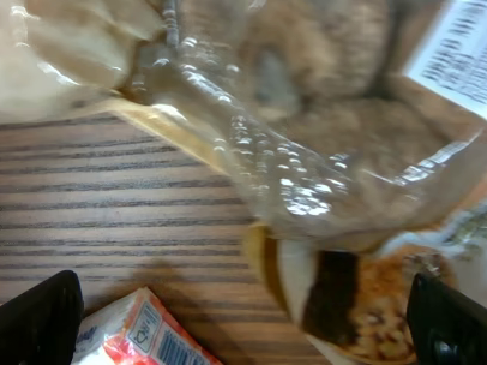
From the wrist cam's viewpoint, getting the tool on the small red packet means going down.
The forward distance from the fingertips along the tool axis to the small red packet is 3.1 cm.
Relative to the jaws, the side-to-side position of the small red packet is 4.2 cm left.
